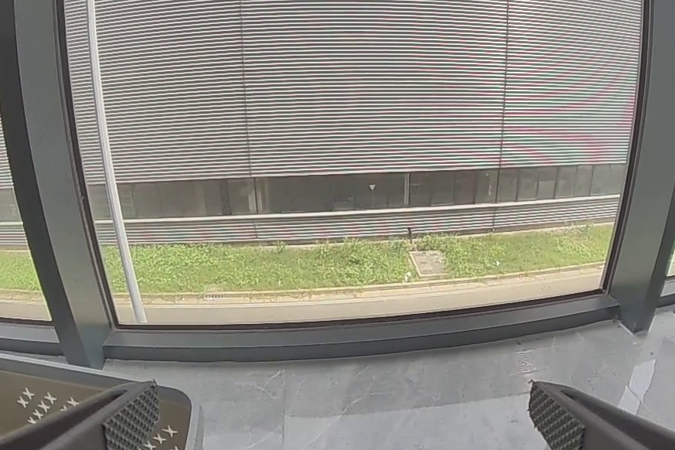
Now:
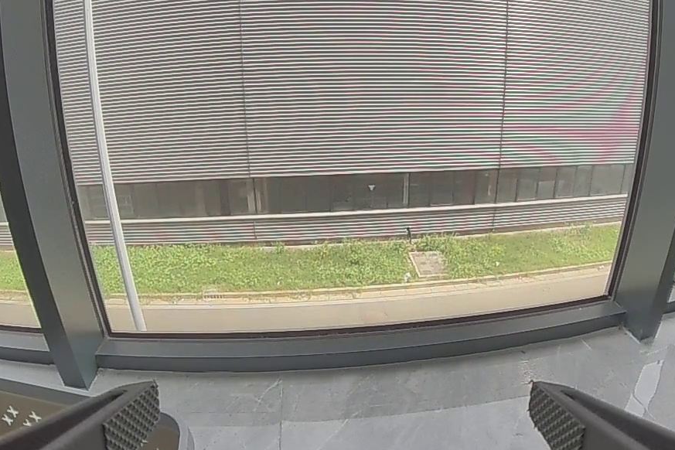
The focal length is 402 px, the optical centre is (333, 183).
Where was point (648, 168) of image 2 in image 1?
[640, 165]
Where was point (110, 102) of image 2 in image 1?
[112, 102]
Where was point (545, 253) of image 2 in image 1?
[541, 246]
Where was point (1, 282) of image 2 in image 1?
[3, 282]
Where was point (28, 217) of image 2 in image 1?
[41, 212]
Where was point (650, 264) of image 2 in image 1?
[643, 258]
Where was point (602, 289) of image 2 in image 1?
[597, 283]
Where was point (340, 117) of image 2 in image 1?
[341, 114]
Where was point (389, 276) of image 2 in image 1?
[389, 275]
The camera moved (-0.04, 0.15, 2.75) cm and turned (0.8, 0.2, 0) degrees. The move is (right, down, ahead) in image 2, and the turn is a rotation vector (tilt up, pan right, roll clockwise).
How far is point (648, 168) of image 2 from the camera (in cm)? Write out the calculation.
Same point in image 1: (640, 165)
Lens distortion: too large to triangulate
Depth: about 88.5 cm
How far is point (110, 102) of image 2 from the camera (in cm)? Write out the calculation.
Same point in image 1: (112, 102)
Lens distortion: too large to triangulate
Depth: about 77.5 cm
